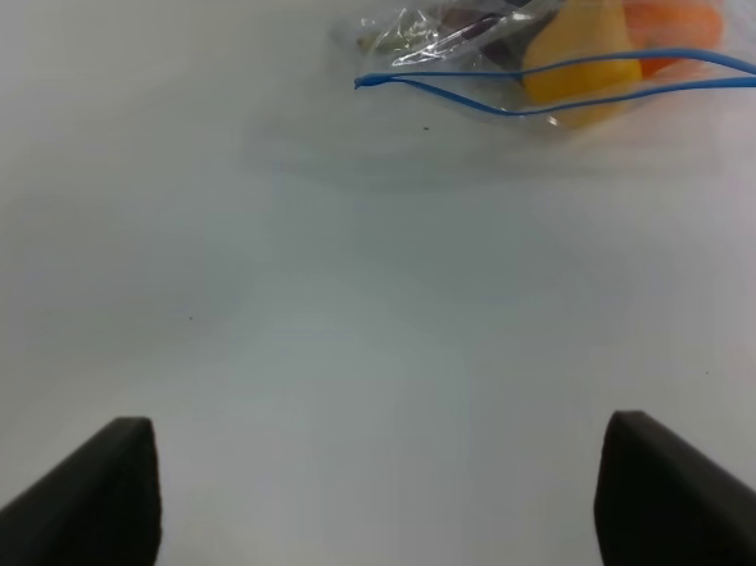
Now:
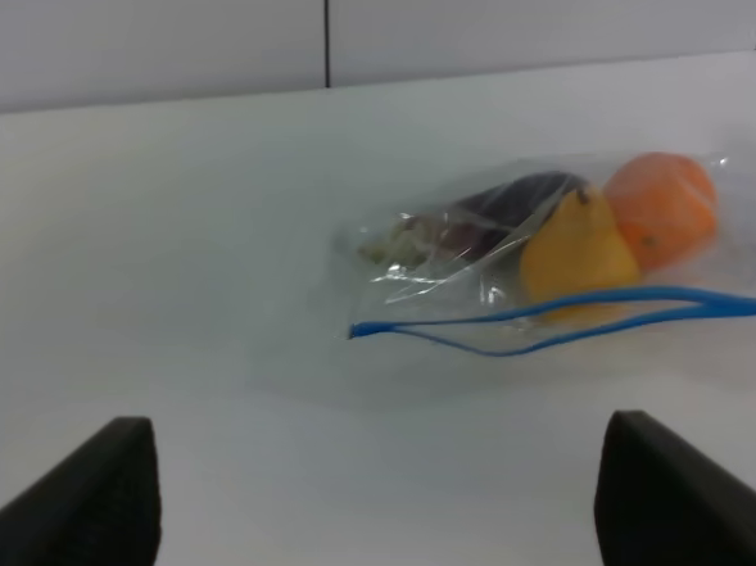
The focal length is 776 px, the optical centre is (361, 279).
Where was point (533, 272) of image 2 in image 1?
[535, 48]
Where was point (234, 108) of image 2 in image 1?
out of view
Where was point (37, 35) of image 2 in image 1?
out of view
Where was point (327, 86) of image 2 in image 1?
out of view
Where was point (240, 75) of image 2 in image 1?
out of view
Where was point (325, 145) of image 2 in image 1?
out of view
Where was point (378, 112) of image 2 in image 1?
out of view
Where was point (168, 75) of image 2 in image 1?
out of view
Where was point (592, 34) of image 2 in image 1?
out of view
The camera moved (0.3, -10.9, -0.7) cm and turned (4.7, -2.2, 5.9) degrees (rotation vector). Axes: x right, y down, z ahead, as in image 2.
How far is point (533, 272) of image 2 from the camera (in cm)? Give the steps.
In image 1: (535, 48)
Lens distortion: small
Without the rotation = (535, 48) rotated by (-4.7, 2.2, -5.9) degrees = (541, 96)
Shift in y = 96 - 272 = -176 px
Pixels from centre = 96 - 279 = -183 px
Depth = (focal length · move down - pixels from centre · move ahead) / shift = (776 · (-10.9) - (-183) · (-0.7)) / (-176) = (-8458.4 - 128.1) / (-176) = -8586.5 / (-176) = 48.8 cm
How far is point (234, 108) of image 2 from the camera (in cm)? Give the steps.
In image 1: out of view, so can't triangulate
Depth ≈ 65.5 cm
